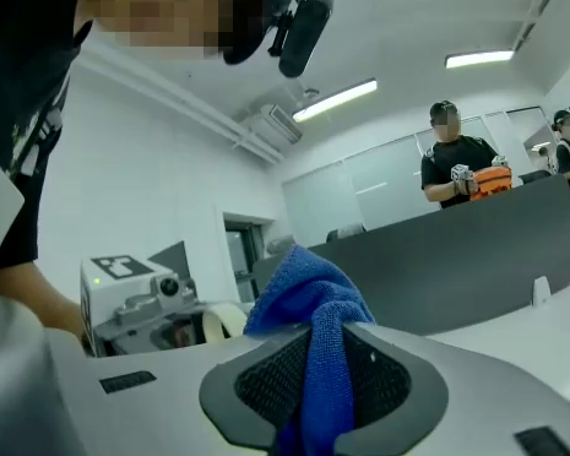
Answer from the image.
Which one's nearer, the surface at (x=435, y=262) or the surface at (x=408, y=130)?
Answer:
The surface at (x=435, y=262).
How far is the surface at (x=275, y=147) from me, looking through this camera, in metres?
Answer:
3.17 metres.
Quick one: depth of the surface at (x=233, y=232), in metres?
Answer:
2.89 metres.
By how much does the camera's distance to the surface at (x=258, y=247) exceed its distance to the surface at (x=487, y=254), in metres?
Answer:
2.83 metres.
